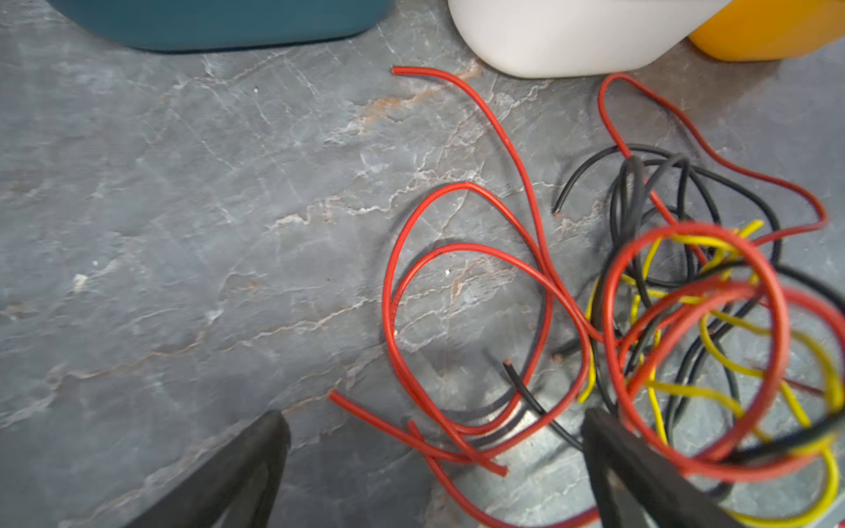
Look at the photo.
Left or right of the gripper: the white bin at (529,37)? Right
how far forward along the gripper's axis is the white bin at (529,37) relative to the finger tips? Around 97 mm
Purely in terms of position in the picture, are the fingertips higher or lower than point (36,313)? Lower
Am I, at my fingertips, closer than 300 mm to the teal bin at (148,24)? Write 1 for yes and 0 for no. 1
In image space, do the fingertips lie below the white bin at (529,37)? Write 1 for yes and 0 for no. 1
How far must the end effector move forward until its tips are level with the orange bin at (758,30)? Around 153 mm
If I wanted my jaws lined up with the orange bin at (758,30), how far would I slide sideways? Right: 201 mm
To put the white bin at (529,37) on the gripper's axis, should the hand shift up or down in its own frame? Up
